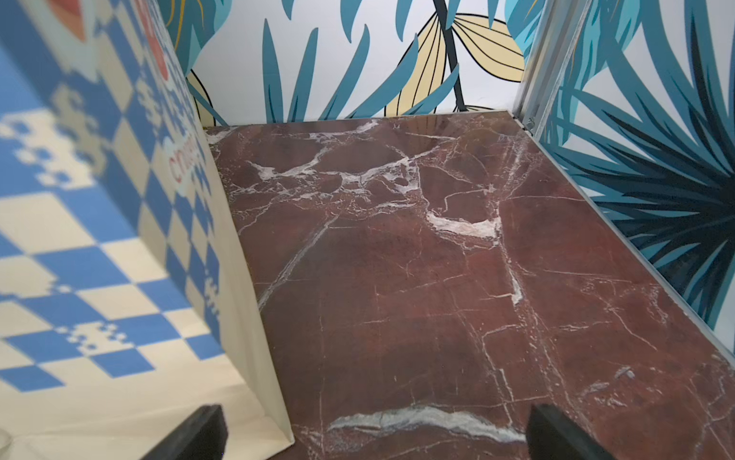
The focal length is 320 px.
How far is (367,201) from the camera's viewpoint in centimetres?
30.4

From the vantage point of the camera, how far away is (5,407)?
9.2 centimetres

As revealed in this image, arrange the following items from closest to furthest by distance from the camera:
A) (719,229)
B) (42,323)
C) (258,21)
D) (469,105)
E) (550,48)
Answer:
(42,323), (719,229), (258,21), (550,48), (469,105)

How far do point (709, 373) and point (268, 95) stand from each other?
0.472 metres

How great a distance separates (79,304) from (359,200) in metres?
0.242

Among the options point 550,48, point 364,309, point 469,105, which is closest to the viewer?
point 364,309

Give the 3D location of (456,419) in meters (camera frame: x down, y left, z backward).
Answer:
(0.099, -0.050, -0.178)

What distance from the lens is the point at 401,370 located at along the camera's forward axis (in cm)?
19.6

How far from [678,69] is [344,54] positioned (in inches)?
13.02

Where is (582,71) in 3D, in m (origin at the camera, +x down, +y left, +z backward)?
(-0.177, -0.258, -0.386)

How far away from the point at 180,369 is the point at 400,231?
0.204m

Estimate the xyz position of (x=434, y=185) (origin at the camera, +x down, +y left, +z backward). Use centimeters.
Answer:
(-4.1, -6.6, -32.0)

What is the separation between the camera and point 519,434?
0.173 meters

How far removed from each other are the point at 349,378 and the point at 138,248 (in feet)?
0.508

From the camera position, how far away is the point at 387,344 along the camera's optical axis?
0.208m

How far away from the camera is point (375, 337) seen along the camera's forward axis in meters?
0.211

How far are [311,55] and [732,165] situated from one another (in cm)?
40.9

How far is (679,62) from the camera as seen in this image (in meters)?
0.279

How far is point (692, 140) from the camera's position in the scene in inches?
10.72

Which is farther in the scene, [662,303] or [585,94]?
[585,94]

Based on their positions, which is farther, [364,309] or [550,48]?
[550,48]

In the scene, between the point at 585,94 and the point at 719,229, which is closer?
the point at 719,229

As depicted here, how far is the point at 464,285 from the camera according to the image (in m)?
0.240
